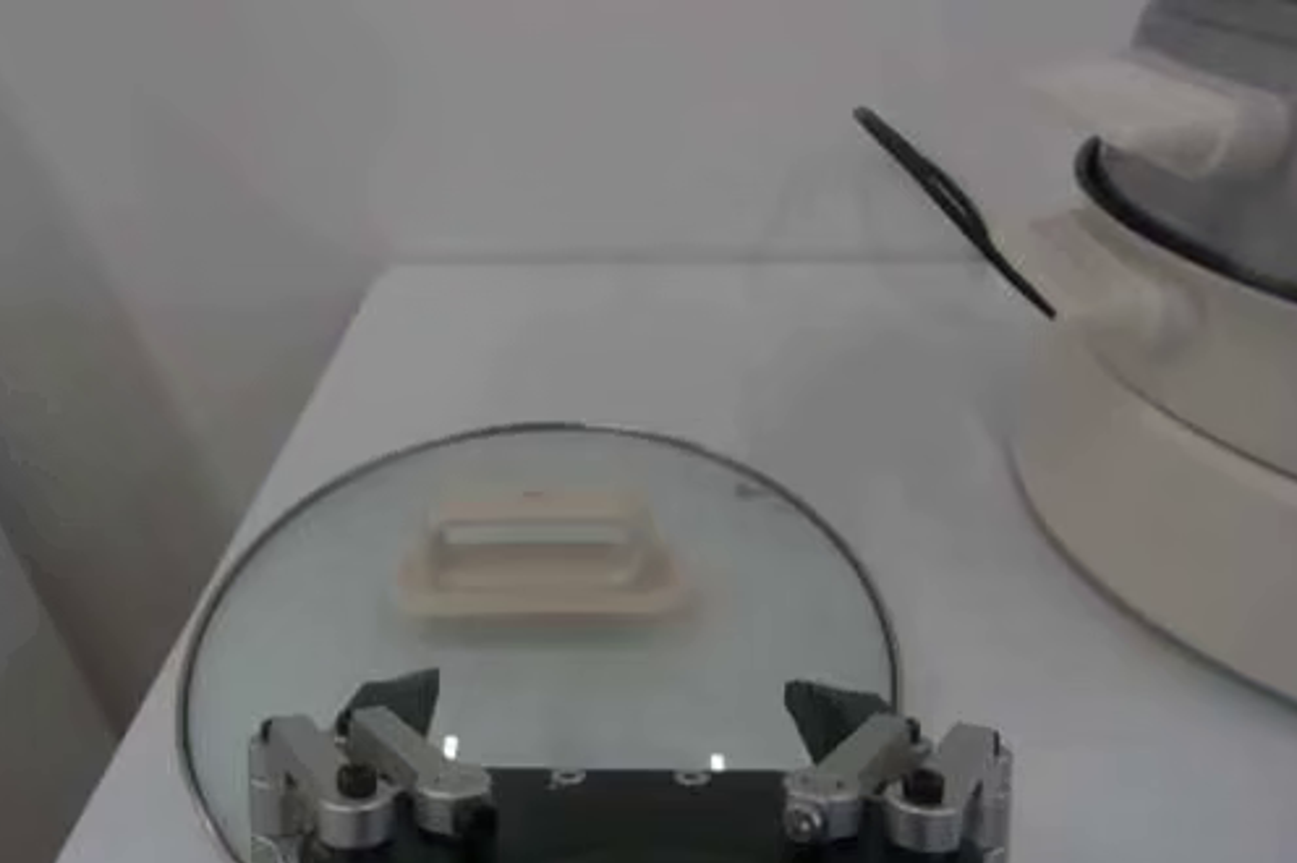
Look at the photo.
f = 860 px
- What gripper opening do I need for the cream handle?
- Around 47 mm
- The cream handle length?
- Around 105 mm
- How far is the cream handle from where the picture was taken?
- Around 330 mm
